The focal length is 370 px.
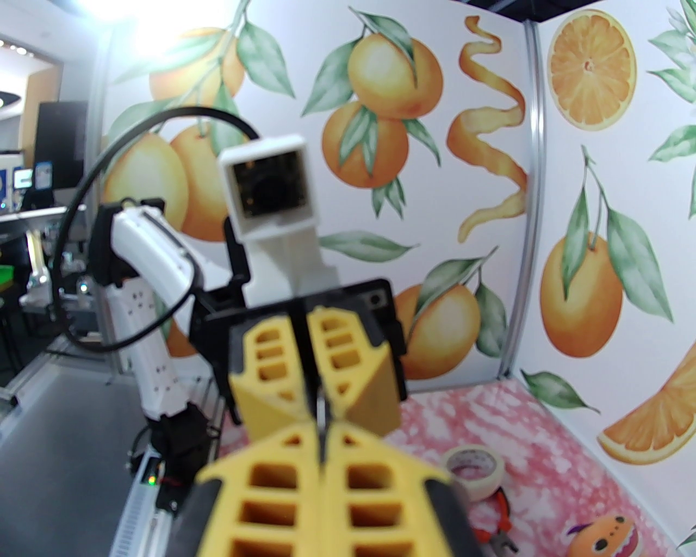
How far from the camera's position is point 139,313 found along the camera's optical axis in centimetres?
43.0

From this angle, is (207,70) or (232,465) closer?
(232,465)

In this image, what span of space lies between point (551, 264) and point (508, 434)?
40.6cm

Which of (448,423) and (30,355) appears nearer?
(448,423)

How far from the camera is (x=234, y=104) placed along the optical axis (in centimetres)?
66.6

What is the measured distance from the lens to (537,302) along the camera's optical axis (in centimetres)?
78.1

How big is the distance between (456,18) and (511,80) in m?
0.20

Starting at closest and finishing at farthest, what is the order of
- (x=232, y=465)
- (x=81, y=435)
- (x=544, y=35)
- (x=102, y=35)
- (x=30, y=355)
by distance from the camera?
(x=232, y=465)
(x=81, y=435)
(x=102, y=35)
(x=544, y=35)
(x=30, y=355)

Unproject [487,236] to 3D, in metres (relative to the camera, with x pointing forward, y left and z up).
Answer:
(0.794, -0.379, 0.062)

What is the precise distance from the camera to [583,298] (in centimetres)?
61.8

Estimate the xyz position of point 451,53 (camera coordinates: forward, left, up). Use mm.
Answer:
(681, -282, 475)

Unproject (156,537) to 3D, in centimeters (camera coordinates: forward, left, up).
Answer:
(34.6, 24.1, -38.8)

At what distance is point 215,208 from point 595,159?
80.6 cm

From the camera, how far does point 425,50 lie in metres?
0.68

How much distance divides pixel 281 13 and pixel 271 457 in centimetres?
80.2

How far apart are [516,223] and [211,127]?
730mm

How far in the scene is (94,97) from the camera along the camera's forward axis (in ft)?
1.93

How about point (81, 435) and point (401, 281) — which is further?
point (401, 281)

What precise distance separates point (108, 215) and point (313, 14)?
58.8 cm

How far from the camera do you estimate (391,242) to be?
30.34 inches

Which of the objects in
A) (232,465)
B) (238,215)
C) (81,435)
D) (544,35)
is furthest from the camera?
(544,35)

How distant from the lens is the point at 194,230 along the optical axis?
2.353 ft

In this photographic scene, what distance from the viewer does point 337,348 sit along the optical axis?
0.12m
